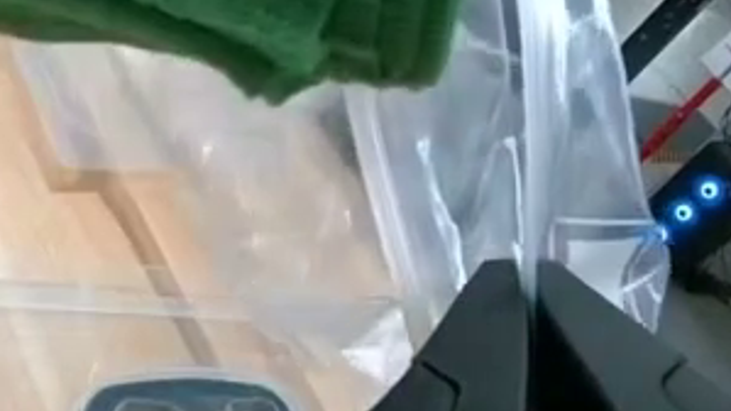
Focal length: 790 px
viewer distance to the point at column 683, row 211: 2.672 m.
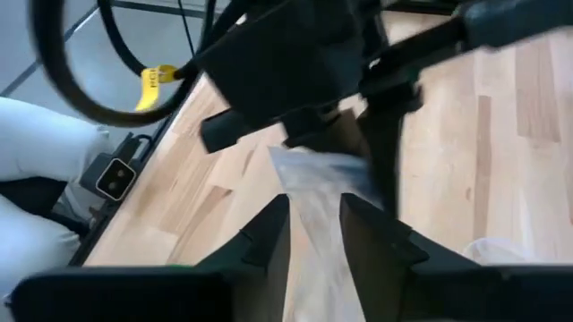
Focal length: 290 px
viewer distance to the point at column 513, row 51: 0.417 m.
